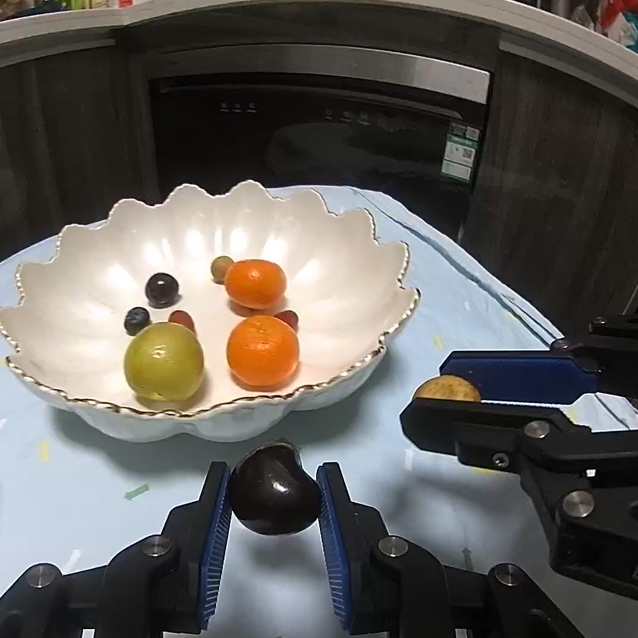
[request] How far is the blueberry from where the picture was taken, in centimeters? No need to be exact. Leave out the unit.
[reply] 27
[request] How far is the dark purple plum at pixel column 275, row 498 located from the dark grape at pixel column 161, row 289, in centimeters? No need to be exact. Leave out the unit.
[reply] 23
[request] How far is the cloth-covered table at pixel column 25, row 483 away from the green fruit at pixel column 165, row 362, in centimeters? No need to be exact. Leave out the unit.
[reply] 12
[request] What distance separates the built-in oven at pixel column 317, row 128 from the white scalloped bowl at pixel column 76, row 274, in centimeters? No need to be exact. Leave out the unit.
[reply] 44
